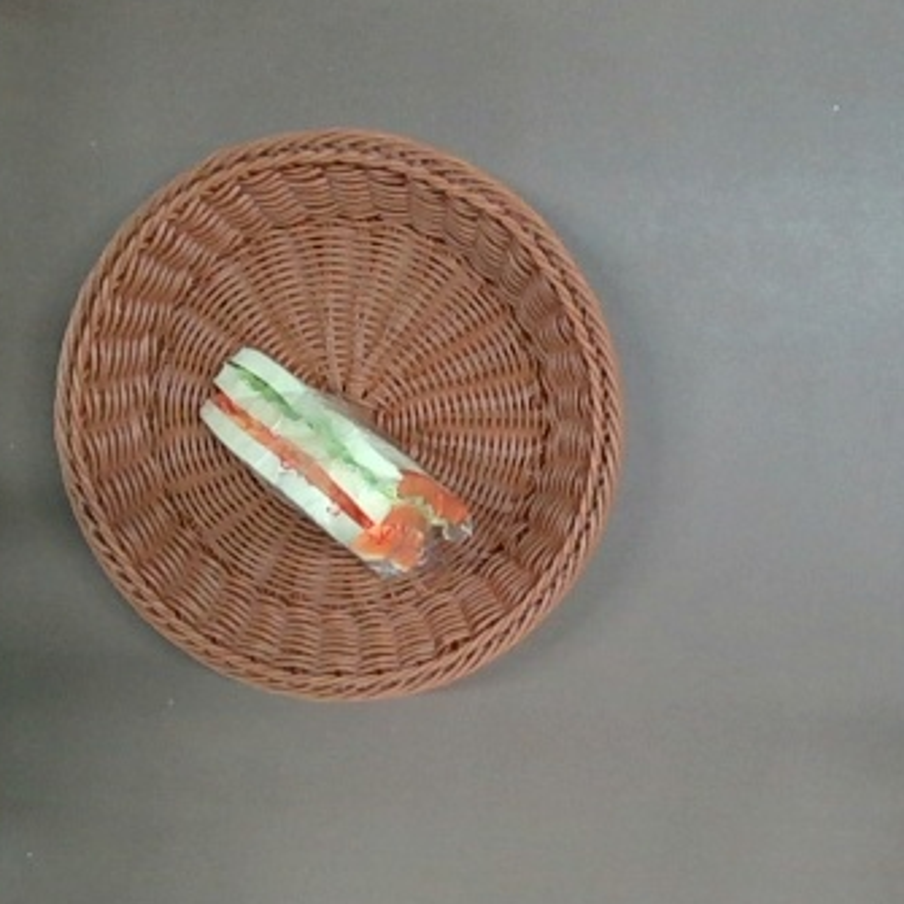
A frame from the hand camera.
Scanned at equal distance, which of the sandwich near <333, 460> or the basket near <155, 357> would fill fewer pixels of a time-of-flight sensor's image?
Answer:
the sandwich
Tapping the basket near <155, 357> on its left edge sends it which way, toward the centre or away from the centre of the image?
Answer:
toward the centre
